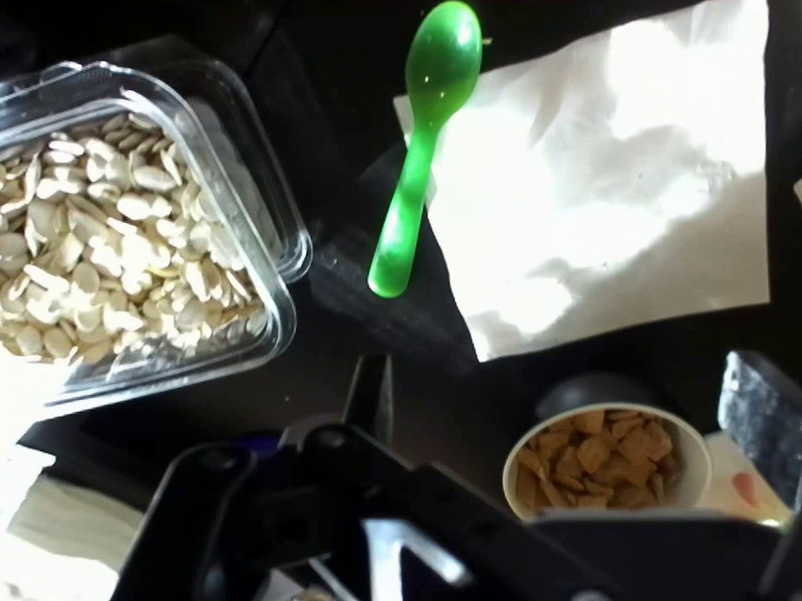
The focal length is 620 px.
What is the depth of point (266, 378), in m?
0.404
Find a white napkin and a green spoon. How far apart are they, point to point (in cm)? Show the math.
White napkin: pixel (618, 186), depth ≈ 31.5 cm
Green spoon: pixel (421, 139), depth ≈ 30.0 cm
Difference across the image ≈ 10.1 cm
Depth difference = 31.5 − 30.0 = 1.5 cm
Distance = √(difference across the image² + depth difference²) = √(10.1² + 1.5²) = 10.2 cm
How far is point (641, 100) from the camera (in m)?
0.290
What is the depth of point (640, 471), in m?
0.370
